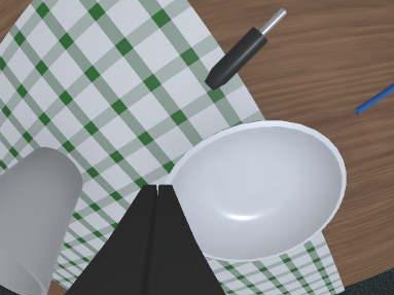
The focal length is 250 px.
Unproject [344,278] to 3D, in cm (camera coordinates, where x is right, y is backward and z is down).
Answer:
(18.8, -24.9, 16.6)

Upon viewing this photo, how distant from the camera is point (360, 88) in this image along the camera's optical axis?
131mm

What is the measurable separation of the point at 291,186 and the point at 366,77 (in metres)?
0.087

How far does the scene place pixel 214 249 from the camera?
167 millimetres

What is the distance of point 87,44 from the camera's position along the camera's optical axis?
0.120 m

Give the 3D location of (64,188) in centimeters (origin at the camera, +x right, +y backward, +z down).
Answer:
(-8.3, -14.0, 2.7)

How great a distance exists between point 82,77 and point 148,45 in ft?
0.143

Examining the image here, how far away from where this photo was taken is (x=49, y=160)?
14.2cm

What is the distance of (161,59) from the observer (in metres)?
0.125

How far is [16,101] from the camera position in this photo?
0.137m

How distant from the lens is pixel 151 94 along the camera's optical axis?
0.443ft

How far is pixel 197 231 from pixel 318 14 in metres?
0.155

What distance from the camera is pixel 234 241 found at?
17.3 cm

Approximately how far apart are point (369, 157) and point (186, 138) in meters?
0.135

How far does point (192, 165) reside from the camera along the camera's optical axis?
141mm

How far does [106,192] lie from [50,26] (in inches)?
4.74

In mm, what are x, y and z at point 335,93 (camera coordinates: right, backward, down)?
(85, -133, -32)
